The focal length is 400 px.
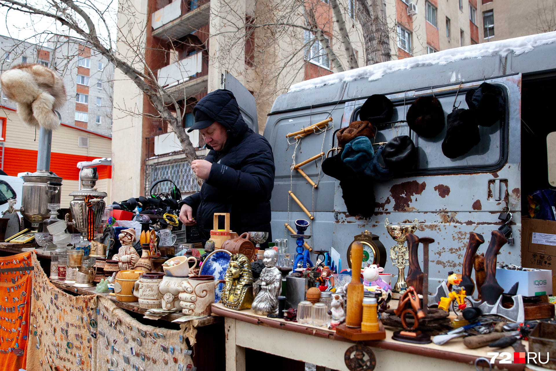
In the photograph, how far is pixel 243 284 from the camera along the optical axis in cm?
179

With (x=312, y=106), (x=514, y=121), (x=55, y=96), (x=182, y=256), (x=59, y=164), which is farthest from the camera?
(x=59, y=164)

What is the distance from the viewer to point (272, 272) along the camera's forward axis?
1730 mm

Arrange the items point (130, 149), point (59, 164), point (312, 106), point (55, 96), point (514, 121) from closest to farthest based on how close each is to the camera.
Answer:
1. point (514, 121)
2. point (312, 106)
3. point (55, 96)
4. point (130, 149)
5. point (59, 164)

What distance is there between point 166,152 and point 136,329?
12.1m

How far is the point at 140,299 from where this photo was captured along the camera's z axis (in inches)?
79.5

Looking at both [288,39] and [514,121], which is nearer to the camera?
[514,121]

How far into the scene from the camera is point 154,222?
3648 mm

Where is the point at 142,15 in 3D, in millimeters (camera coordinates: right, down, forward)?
(-4787, -6005, 14109)

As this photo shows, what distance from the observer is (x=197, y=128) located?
273 cm

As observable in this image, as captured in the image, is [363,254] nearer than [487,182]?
Yes

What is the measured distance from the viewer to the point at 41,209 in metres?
4.13

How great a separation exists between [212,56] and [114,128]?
20.3 feet

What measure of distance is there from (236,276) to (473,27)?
24078 mm

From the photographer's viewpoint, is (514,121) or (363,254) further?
(514,121)

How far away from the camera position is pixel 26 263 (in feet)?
10.9

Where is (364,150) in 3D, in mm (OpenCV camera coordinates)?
(667, -270, 3092)

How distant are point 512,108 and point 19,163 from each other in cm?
2012

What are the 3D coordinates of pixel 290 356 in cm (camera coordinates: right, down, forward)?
(5, 66, 155)

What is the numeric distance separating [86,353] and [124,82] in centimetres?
1396

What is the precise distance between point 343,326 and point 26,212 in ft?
13.0

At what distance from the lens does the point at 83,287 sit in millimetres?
2596

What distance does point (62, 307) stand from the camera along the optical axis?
8.64ft
